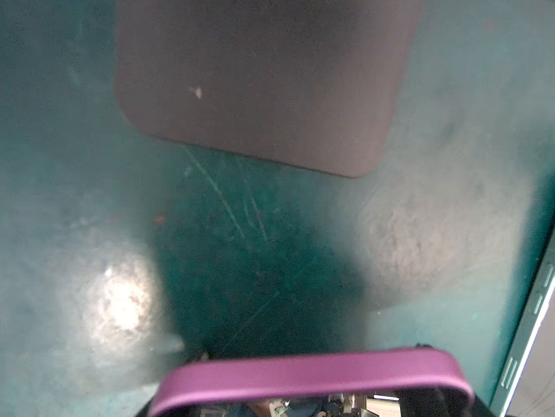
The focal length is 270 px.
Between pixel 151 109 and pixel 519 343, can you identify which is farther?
pixel 519 343

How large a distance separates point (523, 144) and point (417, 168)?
0.05m

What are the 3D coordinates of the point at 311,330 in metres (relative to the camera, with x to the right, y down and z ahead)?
(0.014, 0.045, 0.105)

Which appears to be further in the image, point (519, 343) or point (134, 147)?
point (519, 343)

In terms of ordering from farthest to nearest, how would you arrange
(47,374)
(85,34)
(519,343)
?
(519,343), (47,374), (85,34)

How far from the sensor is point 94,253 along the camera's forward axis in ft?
0.28

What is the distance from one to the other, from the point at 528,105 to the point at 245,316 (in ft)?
0.41

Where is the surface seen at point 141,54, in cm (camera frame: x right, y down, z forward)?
(-3.1, -3.3, 6.6)

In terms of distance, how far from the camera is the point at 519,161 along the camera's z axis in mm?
97

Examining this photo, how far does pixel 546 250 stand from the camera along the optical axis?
11.0 centimetres

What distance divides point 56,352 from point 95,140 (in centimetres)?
6.4

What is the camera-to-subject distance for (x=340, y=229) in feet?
0.31

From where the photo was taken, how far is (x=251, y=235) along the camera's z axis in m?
0.09

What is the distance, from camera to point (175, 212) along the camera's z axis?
0.276ft

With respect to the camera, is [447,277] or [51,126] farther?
[447,277]

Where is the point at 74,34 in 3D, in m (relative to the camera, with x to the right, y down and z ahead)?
(-0.047, -0.038, 0.069)

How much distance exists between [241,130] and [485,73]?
0.08 m

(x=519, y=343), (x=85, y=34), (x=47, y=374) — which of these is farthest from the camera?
(x=519, y=343)

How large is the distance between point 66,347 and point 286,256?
0.07 meters

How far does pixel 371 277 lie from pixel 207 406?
0.07 m

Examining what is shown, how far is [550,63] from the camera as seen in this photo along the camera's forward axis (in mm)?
87

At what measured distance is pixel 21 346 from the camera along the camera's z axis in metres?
0.09

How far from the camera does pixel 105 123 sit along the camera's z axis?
0.247ft
